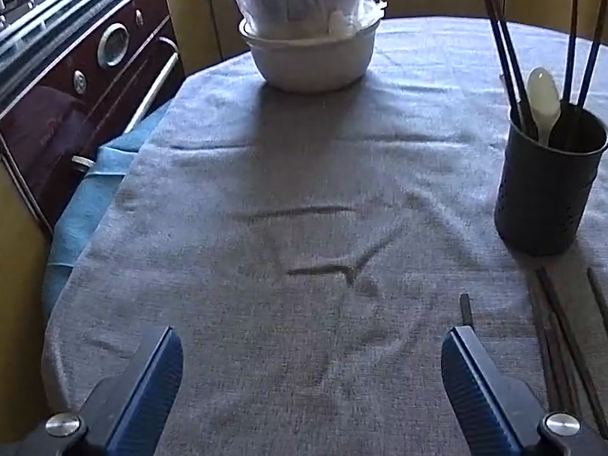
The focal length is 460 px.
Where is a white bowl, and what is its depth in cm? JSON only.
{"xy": [327, 64], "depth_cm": 52.8}
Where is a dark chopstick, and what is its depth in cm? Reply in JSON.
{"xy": [569, 73], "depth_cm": 31.3}
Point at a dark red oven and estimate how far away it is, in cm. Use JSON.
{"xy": [123, 67], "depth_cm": 64.1}
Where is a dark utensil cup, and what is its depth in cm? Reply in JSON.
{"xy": [543, 192], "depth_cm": 30.2}
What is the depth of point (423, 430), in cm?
25.3
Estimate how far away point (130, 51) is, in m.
0.664
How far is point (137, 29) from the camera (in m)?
0.691
